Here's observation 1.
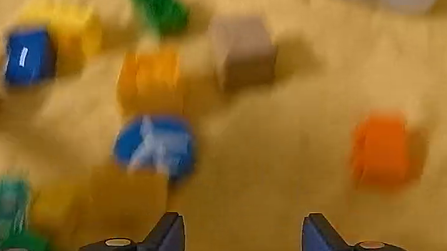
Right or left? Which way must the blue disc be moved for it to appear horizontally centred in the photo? right
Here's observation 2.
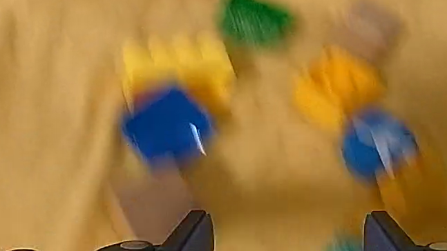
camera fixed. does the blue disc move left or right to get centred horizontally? left
